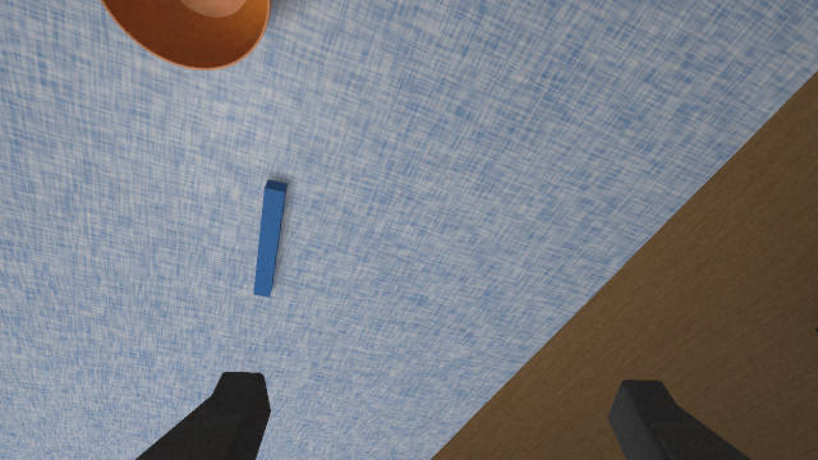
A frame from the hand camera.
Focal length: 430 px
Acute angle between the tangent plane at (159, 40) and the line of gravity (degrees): 13
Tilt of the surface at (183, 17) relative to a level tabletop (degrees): 48
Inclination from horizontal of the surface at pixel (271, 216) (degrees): 0
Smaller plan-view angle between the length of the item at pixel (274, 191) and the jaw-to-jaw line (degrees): 75
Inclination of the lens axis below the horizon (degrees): 50
